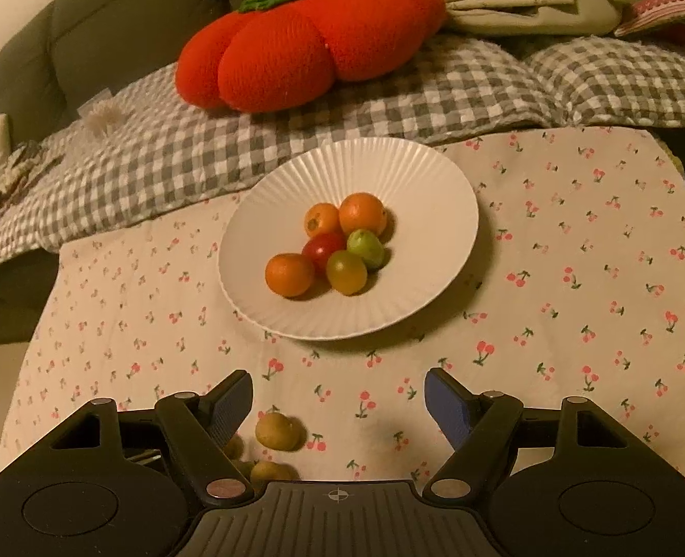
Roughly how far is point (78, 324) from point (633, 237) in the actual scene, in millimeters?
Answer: 592
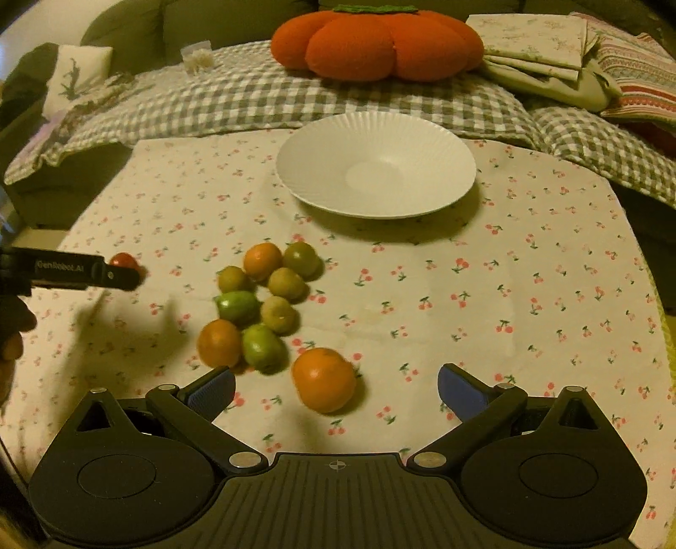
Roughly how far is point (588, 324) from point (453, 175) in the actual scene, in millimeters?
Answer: 203
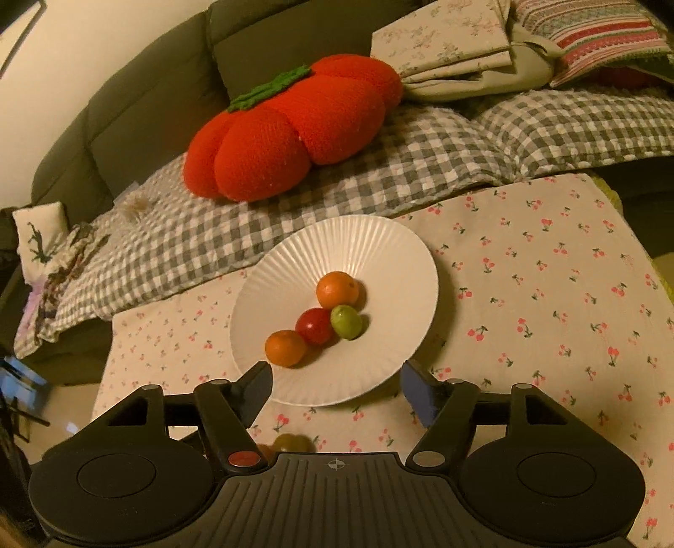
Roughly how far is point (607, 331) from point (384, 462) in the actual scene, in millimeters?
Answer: 269
